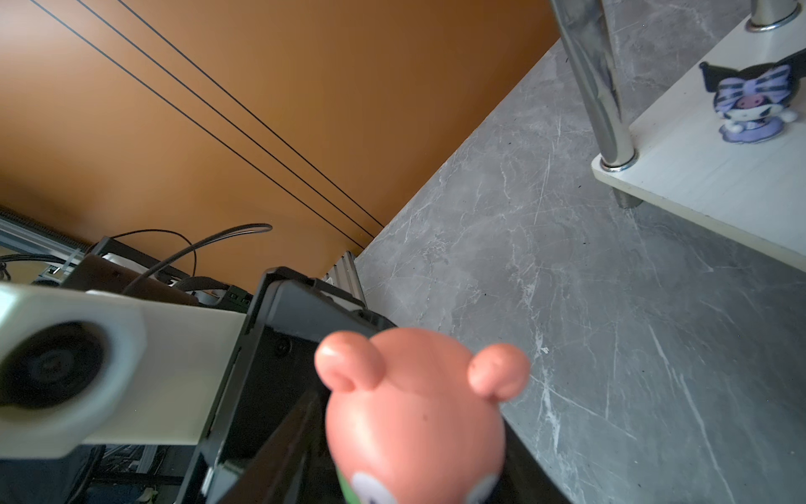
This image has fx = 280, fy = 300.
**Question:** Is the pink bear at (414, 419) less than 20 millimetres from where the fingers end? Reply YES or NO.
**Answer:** NO

